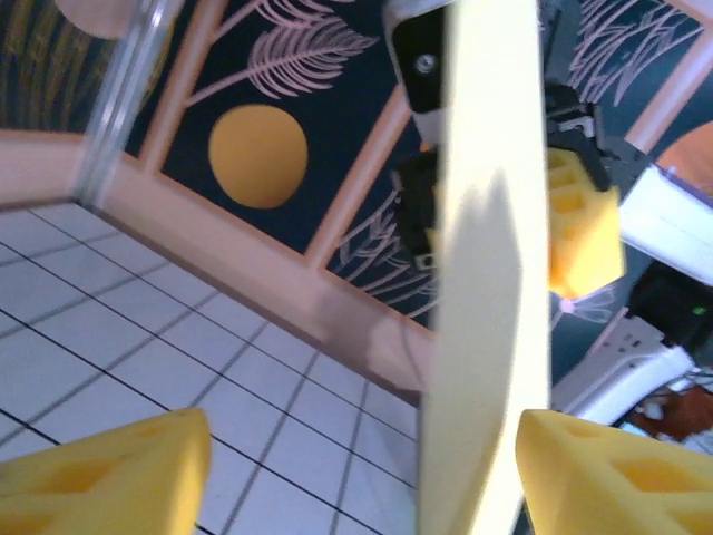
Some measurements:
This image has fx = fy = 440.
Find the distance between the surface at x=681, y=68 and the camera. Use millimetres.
658 millimetres

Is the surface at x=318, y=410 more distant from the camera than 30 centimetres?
yes

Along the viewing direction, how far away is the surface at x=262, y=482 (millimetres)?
466 millimetres

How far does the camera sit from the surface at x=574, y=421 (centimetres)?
8.3 centimetres

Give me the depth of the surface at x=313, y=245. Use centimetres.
80.0 centimetres

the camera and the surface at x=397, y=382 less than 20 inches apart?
no

